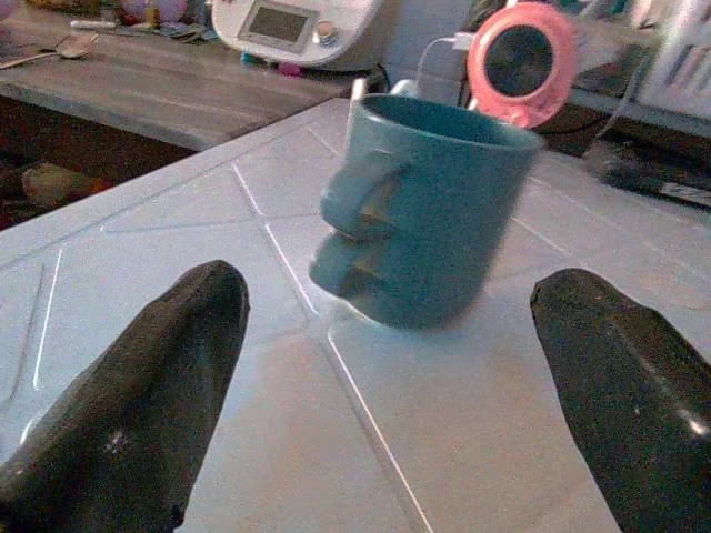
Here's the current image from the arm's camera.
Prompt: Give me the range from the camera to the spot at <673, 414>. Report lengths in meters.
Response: About 0.061 meters from the camera.

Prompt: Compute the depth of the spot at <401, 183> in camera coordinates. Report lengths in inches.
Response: 6.5 inches.

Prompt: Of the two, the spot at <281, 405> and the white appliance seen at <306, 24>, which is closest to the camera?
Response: The spot at <281, 405> is nearer the lens.

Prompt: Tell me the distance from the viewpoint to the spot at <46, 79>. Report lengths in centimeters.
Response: Close to 48.9 centimeters.

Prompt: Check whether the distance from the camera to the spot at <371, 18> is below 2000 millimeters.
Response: Yes

